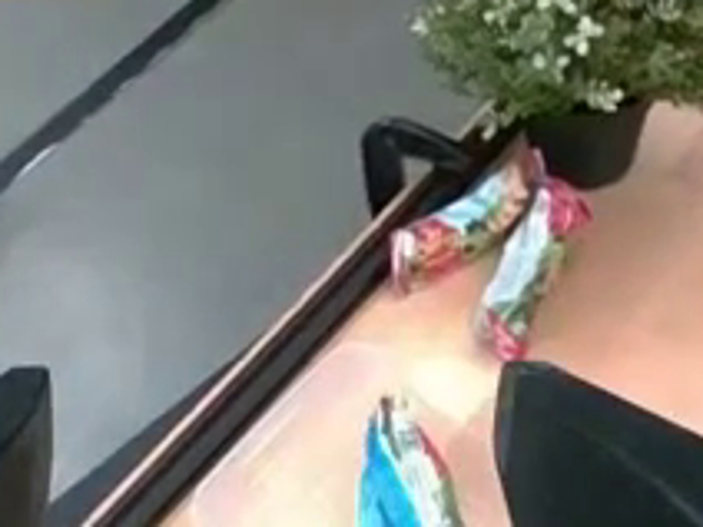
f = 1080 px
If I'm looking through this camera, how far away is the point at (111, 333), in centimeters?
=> 184 centimeters
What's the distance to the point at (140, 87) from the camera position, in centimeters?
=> 229 centimeters
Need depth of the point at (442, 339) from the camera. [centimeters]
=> 68 centimeters
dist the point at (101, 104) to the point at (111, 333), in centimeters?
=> 65 centimeters
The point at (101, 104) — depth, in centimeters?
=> 228 centimeters
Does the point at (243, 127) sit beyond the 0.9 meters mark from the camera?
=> yes
